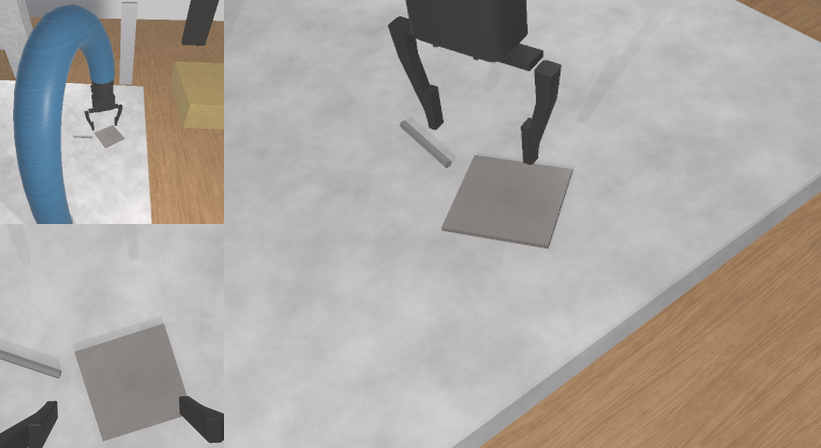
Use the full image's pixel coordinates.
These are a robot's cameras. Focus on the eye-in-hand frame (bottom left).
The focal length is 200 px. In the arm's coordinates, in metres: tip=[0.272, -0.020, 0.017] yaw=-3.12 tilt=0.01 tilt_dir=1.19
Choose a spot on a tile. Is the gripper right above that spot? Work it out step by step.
Tile: pixel (132, 382)
Where the gripper would land: (113, 385)
Gap right in the image ≈ 0.018 m
Gap up in the image ≈ 0.003 m
Image right, in the arm's axes = (cos(yaw), sin(yaw)) = (cos(-3.12), sin(-3.12)) = (-1.000, -0.022)
Image up, in the arm's axes = (-sin(yaw), cos(yaw)) = (0.022, -1.000)
Move = gap right * image right + gap up * image up = 0.018 * (-1.000, -0.022) + 0.003 * (0.022, -1.000) = (-0.018, -0.003) m
Target = tip + move = (0.272, -0.020) + (-0.018, -0.003) = (0.254, -0.023) m
Distance to move = sqrt((-0.018)^2 + (-0.003)^2) = 0.018 m
Lined up (within 0.02 m)? 0.018 < 0.02, so yes
